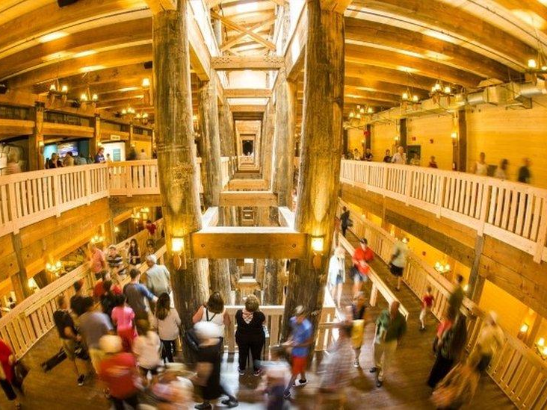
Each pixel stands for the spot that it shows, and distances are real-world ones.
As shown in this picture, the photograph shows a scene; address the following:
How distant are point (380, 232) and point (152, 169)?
25.0 feet

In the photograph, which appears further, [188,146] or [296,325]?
[188,146]

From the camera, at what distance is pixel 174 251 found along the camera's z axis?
5667mm

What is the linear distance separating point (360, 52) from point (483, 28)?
10.6 ft

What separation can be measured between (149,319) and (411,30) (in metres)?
9.10

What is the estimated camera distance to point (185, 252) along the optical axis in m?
5.70

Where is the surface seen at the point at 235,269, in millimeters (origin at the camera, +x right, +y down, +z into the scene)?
(-1530, 2496, 13361)

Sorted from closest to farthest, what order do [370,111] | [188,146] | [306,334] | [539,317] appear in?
1. [306,334]
2. [188,146]
3. [539,317]
4. [370,111]

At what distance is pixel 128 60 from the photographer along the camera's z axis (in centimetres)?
990

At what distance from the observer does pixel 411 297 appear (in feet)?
29.5

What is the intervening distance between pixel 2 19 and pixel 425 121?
1648 cm

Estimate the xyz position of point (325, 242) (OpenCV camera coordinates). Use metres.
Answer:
(0.83, 0.61, 5.80)

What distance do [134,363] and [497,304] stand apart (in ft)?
39.5

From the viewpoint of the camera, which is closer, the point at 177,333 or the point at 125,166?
the point at 177,333

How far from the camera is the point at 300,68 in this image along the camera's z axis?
8.01 meters

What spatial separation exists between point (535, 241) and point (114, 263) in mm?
9348

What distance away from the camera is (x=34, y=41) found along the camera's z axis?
8261 mm

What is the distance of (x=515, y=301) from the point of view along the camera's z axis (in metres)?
11.2

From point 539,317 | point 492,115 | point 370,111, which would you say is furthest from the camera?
point 370,111

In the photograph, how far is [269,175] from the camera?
14.6m

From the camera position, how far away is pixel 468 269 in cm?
1390

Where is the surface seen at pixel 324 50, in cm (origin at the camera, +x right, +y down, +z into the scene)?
(78, -243, 552)

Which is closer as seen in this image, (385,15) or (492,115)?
(385,15)
